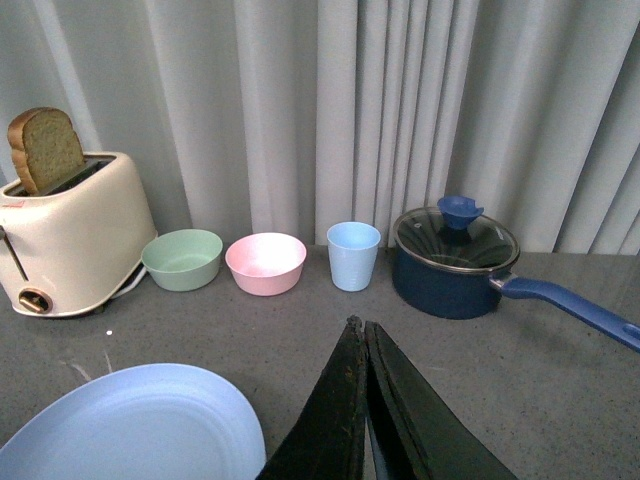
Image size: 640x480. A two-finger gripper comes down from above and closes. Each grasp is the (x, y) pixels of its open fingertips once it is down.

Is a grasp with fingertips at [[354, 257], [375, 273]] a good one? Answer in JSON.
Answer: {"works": true}

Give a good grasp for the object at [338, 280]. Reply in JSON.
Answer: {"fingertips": [[319, 260], [383, 266]]}

